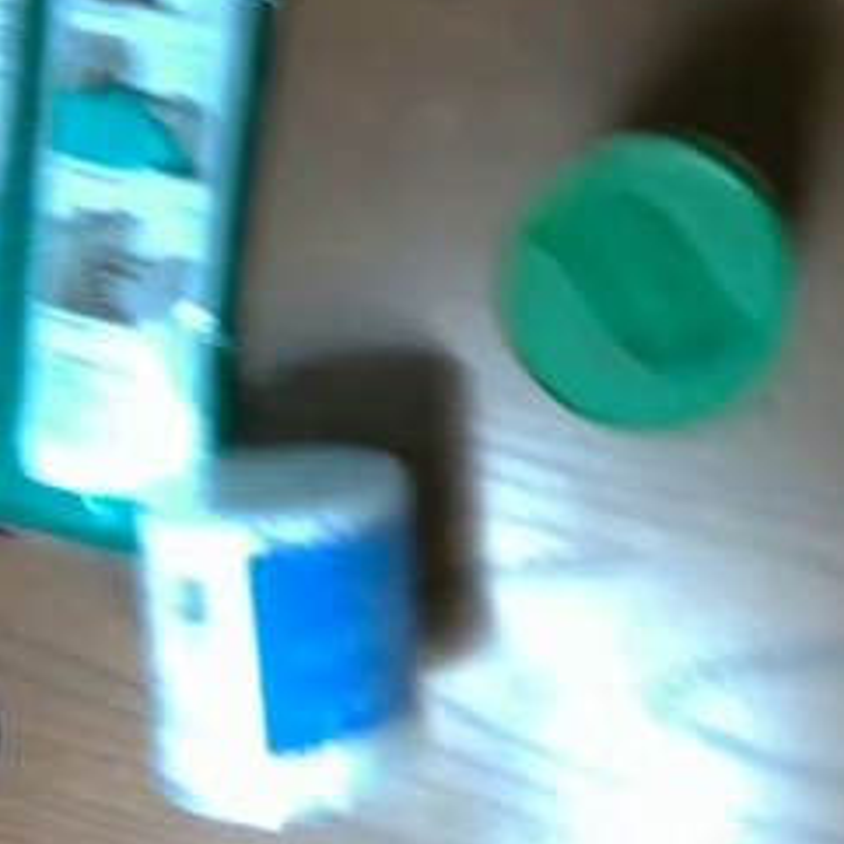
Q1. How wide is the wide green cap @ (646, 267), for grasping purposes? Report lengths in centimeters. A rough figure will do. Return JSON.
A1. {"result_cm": 6}

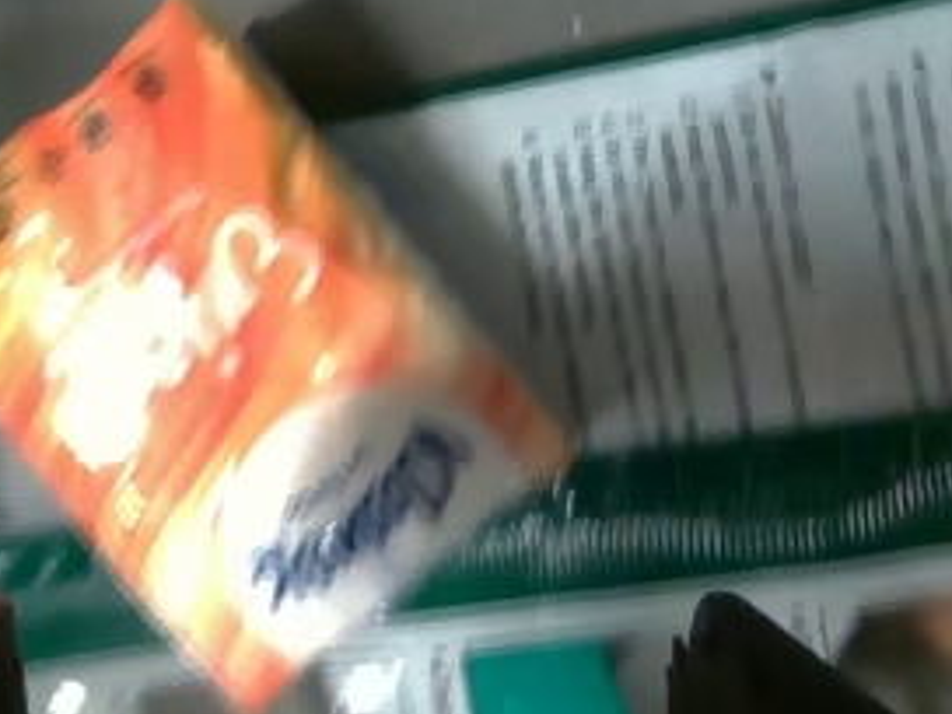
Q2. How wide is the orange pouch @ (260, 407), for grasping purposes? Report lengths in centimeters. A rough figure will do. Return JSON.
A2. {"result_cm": 7}

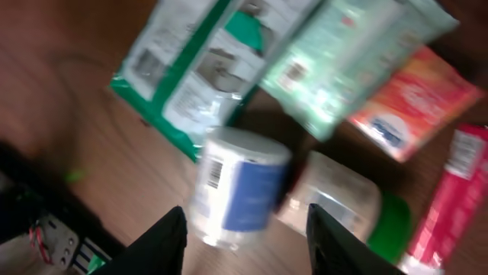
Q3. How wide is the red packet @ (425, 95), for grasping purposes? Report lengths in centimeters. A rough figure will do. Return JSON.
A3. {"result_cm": 5}

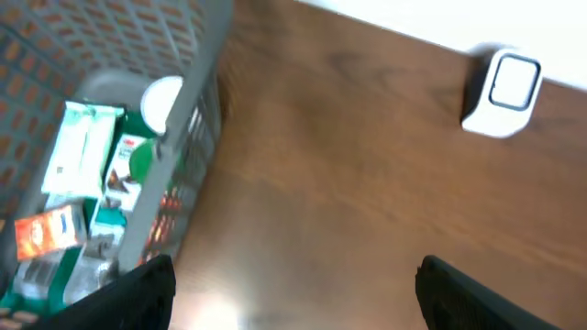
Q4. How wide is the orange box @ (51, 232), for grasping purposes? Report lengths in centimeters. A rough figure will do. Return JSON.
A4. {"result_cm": 5}

